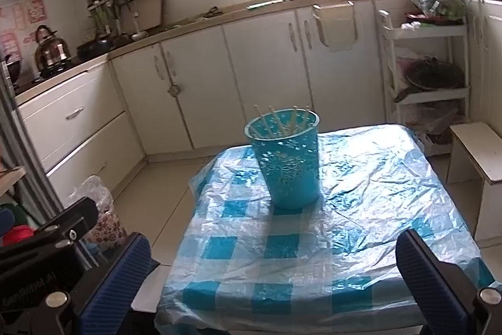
- To put the kettle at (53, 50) at the image centre by sliding the object itself, should it move right or left?
- right
- If a marble started at the kettle and rolled straight toward the right edge of the photo, would it cross the photo's centre line?
- yes
